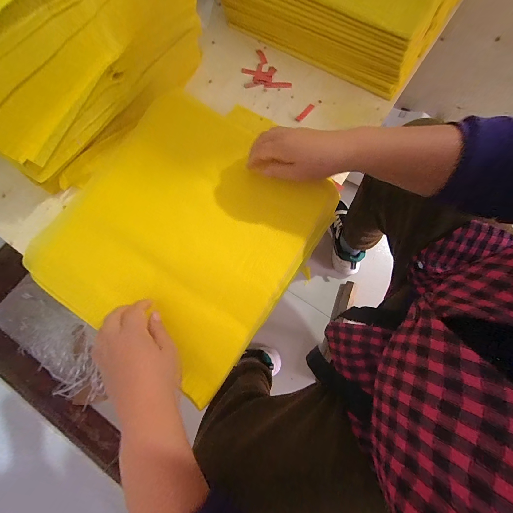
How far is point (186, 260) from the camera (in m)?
0.326
